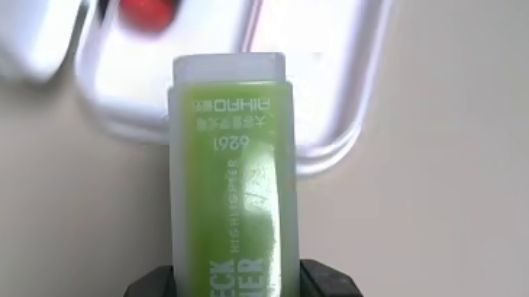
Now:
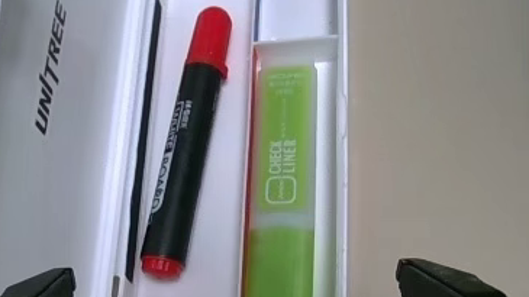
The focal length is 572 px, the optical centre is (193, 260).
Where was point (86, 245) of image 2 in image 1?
out of view
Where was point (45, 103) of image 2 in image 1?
out of view
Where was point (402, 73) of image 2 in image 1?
out of view
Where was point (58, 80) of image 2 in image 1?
out of view
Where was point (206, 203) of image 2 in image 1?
out of view
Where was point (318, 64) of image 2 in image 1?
out of view
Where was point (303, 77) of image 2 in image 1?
out of view
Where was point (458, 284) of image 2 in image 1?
on the gripper
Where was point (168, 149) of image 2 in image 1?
out of view
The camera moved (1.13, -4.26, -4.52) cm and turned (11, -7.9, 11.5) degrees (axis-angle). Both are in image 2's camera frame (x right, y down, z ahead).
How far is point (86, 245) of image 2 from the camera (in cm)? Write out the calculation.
Match in image 1: out of view, so can't triangulate
Depth by eye ~ 21.4 cm
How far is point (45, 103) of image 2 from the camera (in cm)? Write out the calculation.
Match in image 1: out of view, so can't triangulate
Depth by eye ~ 19.8 cm
